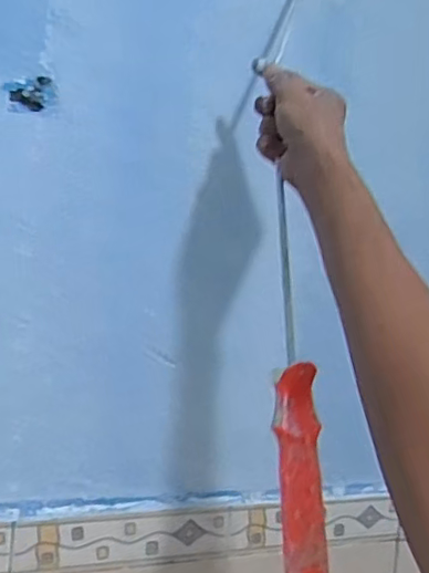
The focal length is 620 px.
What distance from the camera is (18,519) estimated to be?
542 mm

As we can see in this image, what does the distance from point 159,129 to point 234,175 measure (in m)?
0.083

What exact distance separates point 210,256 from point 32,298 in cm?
16.6

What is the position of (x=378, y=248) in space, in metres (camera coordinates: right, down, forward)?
(0.103, -0.024, 0.382)

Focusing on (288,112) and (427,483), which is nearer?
(427,483)

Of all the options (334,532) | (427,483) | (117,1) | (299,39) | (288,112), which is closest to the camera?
(427,483)

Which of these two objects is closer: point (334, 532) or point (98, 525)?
point (98, 525)

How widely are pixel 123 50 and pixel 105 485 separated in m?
0.391

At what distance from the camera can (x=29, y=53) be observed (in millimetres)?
511

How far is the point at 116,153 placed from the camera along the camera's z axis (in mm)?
547

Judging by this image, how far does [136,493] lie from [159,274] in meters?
0.203

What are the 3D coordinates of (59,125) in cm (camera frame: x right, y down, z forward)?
(-13.4, -13.9, 52.7)

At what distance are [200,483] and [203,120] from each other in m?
0.346

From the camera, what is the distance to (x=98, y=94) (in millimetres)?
532

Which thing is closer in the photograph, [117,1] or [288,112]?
[288,112]

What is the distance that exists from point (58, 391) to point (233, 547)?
8.90 inches

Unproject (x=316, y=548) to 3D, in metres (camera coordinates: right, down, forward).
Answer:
(0.067, 0.170, 0.411)

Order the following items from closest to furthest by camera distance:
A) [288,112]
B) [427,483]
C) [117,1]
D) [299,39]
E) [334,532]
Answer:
[427,483]
[288,112]
[117,1]
[299,39]
[334,532]

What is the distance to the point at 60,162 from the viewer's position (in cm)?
53.1

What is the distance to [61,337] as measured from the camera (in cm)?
55.0

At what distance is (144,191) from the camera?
556 mm

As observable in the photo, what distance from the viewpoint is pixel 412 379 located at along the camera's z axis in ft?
1.089

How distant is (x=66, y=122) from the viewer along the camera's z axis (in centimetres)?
52.9
